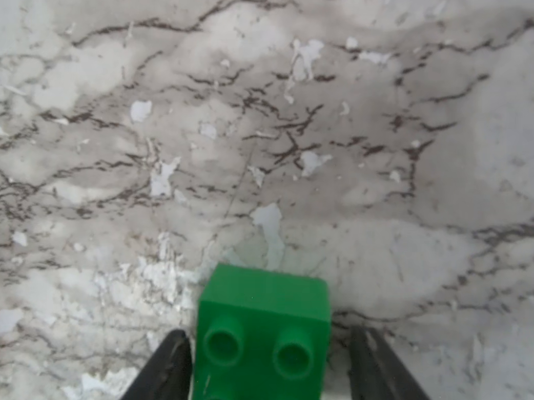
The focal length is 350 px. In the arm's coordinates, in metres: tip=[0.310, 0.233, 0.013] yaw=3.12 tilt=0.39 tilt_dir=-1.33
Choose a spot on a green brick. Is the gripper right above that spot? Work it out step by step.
Green brick: pixel (263, 353)
Where the gripper would land: (264, 352)
Gap right in the image ≈ 0.001 m
Gap up in the image ≈ 0.008 m
Image right, in the arm's axes = (cos(yaw), sin(yaw)) = (cos(3.12), sin(3.12)) = (-1.000, 0.022)
Image up, in the arm's axes = (-sin(yaw), cos(yaw)) = (-0.022, -1.000)
Move = gap right × image right + gap up × image up = 0.001 × (-1.000, 0.022) + 0.008 × (-0.022, -1.000) = (-0.001, -0.008) m
Goal = tip + move = (0.310, 0.233) + (-0.001, -0.008) = (0.309, 0.225) m
Length of the move = √((-0.001)² + (-0.008)²) = 0.008 m
Lined up (within 0.02 m)? 0.008 < 0.02, so yes
